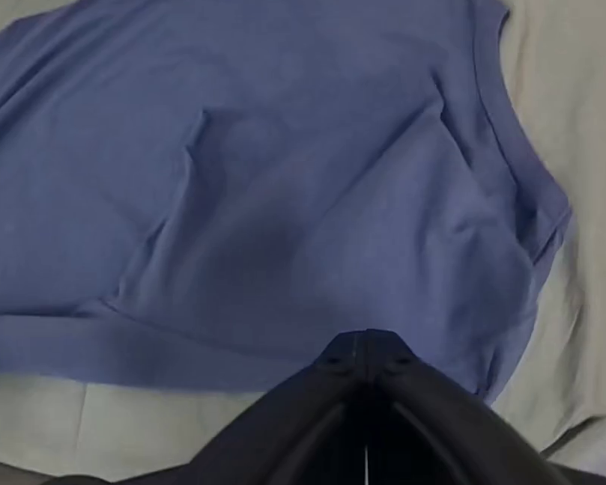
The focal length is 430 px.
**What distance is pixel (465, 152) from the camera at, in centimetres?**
22.9 centimetres.

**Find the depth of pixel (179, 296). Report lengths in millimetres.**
229 millimetres.

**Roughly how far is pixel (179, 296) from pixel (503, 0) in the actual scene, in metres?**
0.328 metres.

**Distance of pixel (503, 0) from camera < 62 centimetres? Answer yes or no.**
Yes.

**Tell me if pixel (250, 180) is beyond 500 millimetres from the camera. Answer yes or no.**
No.

